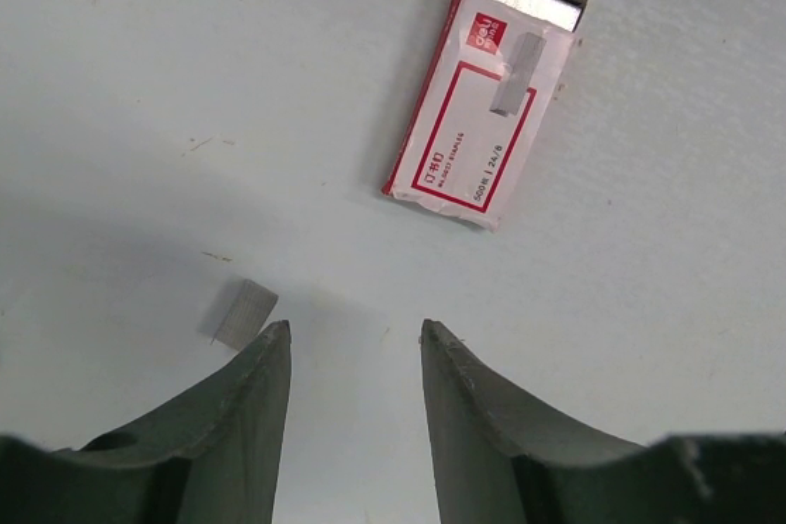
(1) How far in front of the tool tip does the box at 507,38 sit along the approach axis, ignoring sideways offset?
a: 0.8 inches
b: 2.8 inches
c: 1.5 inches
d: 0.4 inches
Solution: b
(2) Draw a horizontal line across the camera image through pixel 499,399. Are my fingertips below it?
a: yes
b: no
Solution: b
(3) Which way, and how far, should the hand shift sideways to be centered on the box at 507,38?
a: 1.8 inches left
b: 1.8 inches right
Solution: b
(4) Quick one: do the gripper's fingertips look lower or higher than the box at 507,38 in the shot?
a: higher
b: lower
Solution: b
